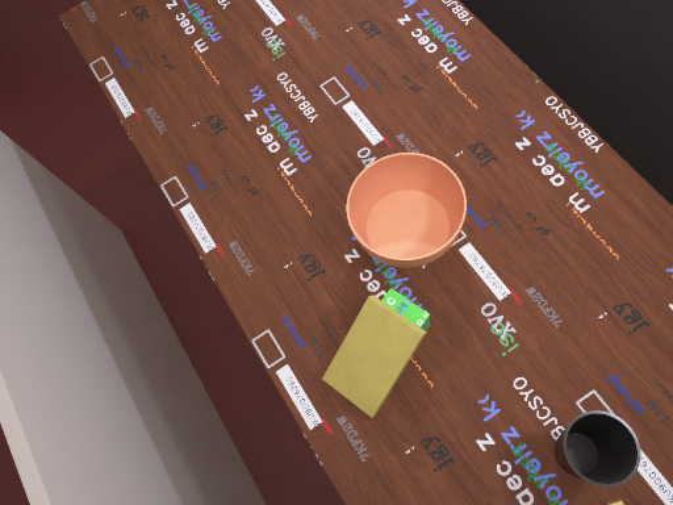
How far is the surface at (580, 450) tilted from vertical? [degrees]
90°

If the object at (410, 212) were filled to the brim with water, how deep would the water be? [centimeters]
7.0 cm

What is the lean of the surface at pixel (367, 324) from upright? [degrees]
60°

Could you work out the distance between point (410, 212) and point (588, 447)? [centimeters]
36.8 cm

